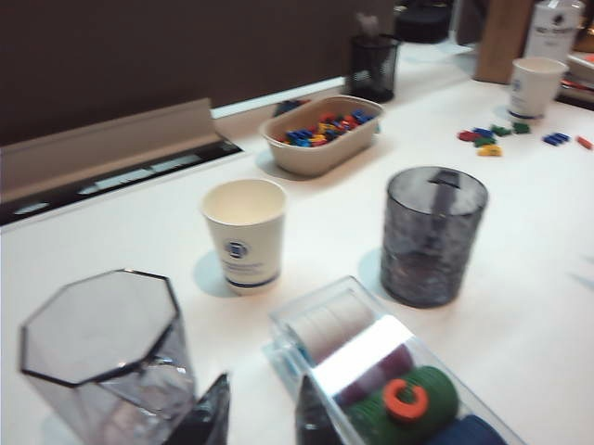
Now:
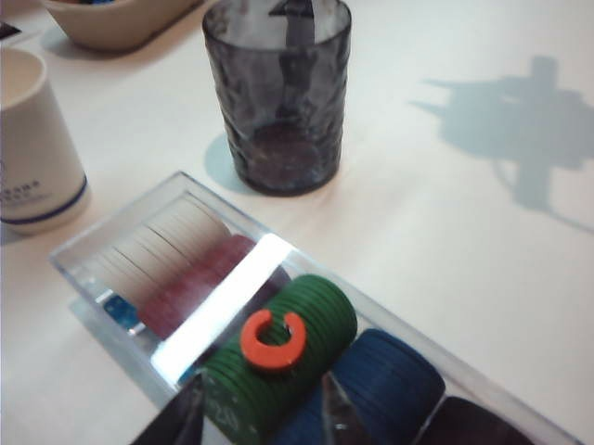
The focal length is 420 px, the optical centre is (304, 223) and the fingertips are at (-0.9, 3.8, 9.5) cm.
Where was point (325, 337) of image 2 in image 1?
[437, 410]
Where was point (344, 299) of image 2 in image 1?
[454, 389]
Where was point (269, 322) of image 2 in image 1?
[403, 387]
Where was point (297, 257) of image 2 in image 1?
[422, 352]
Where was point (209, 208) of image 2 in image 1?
[365, 303]
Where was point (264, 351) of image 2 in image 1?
[399, 405]
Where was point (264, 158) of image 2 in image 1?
[405, 276]
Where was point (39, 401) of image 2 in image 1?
[239, 405]
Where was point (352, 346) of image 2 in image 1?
[457, 421]
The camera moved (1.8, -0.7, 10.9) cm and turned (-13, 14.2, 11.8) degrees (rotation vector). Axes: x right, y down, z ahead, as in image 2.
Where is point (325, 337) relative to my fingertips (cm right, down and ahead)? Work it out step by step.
Same point in image 1: (437, 410)
Lens distortion: small
Without the rotation = (437, 410) rotated by (13, -14.2, -11.8) degrees = (346, 281)
Parallax in y = 281 - 337 = -56 px
Pixels from centre = 281 - 223 = 58 px
Depth = (focal length * move down - pixels from centre * move ahead) / parallax = (420 * (-0.7) - 58 * 10.9) / (-56) = (-294 - 632.2) / (-56) = -926.2 / (-56) = 16.5 cm
Right of the camera = (x - centre x) * depth / focal length = (325 - 304) * 16.5 / 420 = 0.8 cm
Down from the camera = (y - centre y) * depth / focal length = (337 - 223) * 16.5 / 420 = 4.5 cm
From the fingertips = (right, down, depth) - fingertips = (0.8, 4.5, 16.5) - (-0.9, 3.8, 9.5) = (1.7, 0.7, 7.0) cm
Between the fingers? no
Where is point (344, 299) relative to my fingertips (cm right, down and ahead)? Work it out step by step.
Same point in image 1: (454, 389)
Lens distortion: small
Without the rotation = (454, 389) rotated by (13, -14.2, -11.8) degrees = (358, 260)
Parallax in y = 260 - 299 = -39 px
Pixels from centre = 260 - 223 = 37 px
Depth = (focal length * move down - pixels from centre * move ahead) / parallax = (420 * (-0.7) - 37 * 10.9) / (-39) = (-294 - 403.3) / (-39) = -697.3 / (-39) = 17.9 cm
Right of the camera = (x - centre x) * depth / focal length = (344 - 304) * 17.9 / 420 = 1.7 cm
Down from the camera = (y - centre y) * depth / focal length = (299 - 223) * 17.9 / 420 = 3.2 cm
From the fingertips = (right, down, depth) - fingertips = (1.7, 3.2, 17.9) - (-0.9, 3.8, 9.5) = (2.6, -0.6, 8.4) cm
Between the fingers? no
